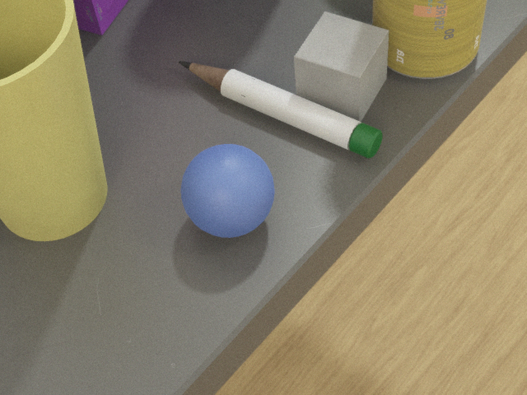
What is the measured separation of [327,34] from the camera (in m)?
0.418

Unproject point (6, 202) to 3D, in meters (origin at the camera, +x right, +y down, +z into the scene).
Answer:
(-0.106, 0.002, 0.373)

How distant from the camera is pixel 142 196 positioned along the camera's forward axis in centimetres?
41.2

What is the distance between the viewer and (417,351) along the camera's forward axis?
1061mm

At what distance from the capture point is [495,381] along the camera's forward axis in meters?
1.032

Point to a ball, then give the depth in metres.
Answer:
[227,190], 0.365 metres

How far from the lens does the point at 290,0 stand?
1.580ft

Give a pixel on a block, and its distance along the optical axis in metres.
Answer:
(342, 65), 0.406 metres

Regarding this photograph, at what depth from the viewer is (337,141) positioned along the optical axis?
0.413 m

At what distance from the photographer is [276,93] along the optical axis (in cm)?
42.4

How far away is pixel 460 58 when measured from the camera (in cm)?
42.9

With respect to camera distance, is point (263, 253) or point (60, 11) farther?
point (263, 253)

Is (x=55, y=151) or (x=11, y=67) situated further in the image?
(x=11, y=67)

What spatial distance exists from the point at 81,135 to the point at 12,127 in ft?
0.123

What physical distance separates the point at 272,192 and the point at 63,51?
0.106 m

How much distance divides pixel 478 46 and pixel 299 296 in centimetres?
15.3

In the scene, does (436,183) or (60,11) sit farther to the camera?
(436,183)

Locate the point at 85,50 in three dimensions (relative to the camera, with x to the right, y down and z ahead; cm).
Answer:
(-9.3, -7.6, 47.1)

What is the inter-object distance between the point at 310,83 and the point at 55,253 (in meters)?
0.139
